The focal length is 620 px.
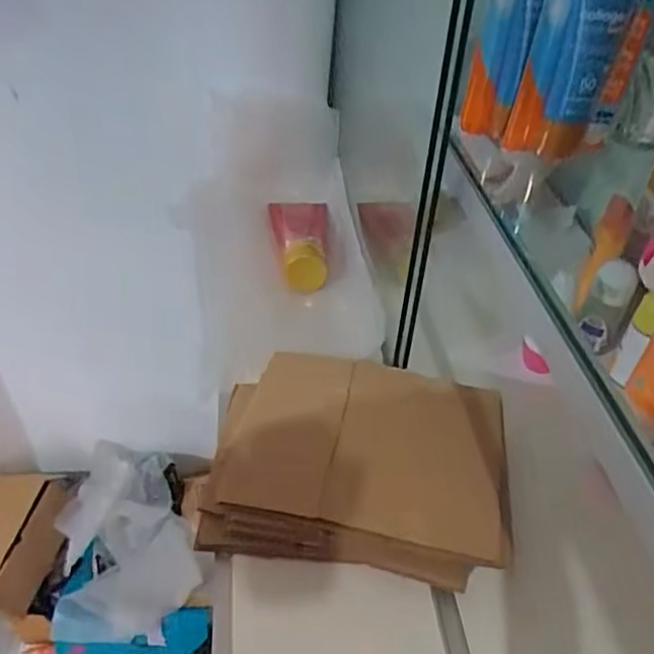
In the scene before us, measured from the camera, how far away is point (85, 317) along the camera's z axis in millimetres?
1529

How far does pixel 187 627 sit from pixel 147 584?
0.12 m

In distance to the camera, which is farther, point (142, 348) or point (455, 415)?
point (142, 348)

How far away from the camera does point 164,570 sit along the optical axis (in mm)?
1306

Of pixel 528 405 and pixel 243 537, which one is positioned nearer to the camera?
pixel 243 537

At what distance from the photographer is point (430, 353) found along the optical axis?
0.69 m

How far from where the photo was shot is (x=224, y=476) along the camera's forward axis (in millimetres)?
481

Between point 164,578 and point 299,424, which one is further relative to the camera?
point 164,578

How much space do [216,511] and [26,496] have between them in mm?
1142

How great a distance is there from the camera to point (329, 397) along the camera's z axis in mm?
526

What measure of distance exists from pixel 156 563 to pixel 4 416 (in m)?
0.45

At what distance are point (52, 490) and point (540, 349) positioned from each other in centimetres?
102.6

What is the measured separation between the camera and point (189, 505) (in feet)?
4.60

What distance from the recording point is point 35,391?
171.2 centimetres

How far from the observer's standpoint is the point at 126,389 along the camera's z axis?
5.388ft

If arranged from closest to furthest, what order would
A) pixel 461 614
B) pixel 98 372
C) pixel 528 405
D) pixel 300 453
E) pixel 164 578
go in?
pixel 461 614 → pixel 300 453 → pixel 528 405 → pixel 164 578 → pixel 98 372

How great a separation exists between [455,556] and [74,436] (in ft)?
5.09

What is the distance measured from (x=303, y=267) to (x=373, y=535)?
0.32 m

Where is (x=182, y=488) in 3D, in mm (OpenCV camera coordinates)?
(-323, 361, 1386)

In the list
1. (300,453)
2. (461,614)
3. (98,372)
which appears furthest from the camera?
(98,372)

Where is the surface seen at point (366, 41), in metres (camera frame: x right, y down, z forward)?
(0.042, -0.301, 0.651)

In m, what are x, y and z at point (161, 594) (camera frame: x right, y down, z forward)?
(-0.346, 0.559, 1.293)

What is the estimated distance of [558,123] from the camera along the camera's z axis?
42.5cm
